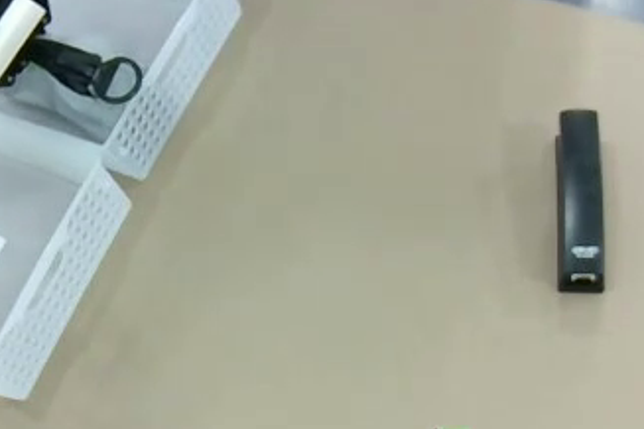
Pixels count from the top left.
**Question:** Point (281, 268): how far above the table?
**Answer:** 0 mm.

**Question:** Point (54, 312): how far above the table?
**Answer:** 25 mm.

